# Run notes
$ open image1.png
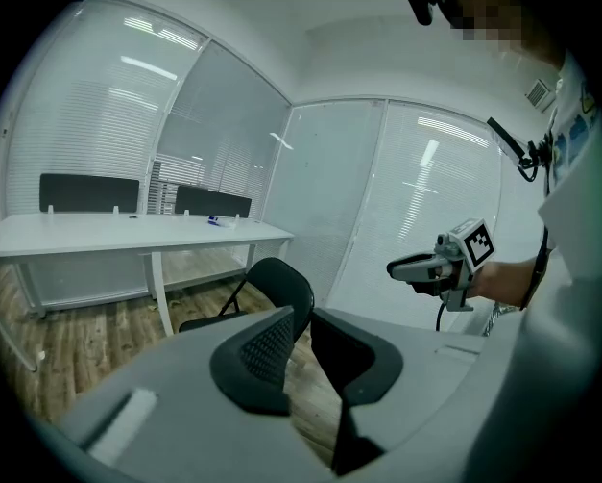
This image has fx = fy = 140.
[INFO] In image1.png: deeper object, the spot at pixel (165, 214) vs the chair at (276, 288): the spot at pixel (165, 214)
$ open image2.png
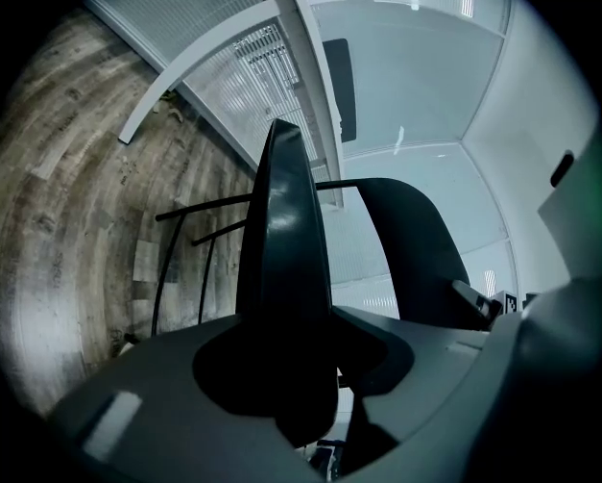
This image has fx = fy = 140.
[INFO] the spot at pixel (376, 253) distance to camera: 1.0 m
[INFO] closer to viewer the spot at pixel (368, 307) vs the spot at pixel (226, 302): the spot at pixel (226, 302)
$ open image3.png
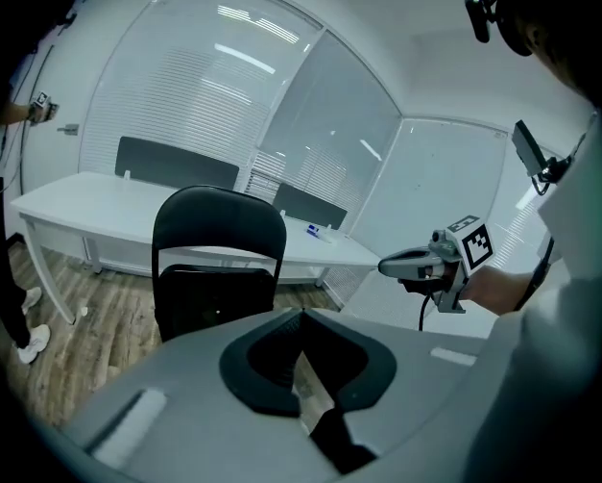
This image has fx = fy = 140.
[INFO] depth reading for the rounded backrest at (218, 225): 0.4 m
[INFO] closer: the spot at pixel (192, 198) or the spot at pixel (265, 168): the spot at pixel (192, 198)
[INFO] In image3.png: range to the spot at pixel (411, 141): 1.1 m
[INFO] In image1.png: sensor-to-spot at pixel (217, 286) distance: 1.4 m
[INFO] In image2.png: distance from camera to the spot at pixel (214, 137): 0.8 m
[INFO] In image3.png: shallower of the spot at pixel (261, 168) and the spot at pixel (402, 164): the spot at pixel (261, 168)
